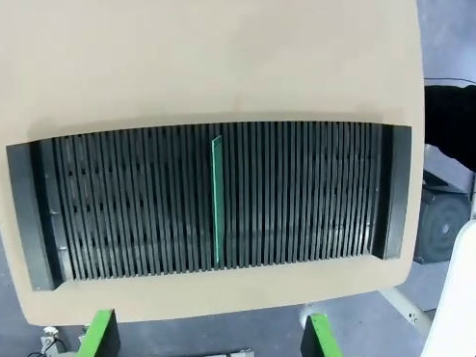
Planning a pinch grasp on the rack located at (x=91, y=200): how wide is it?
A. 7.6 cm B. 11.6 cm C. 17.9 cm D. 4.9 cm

C

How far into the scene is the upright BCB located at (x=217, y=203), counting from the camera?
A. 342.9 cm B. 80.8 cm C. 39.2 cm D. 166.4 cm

C

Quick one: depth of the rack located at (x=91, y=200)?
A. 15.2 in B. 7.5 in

A

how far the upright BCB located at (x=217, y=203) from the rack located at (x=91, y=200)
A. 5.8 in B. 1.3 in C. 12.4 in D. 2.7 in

A

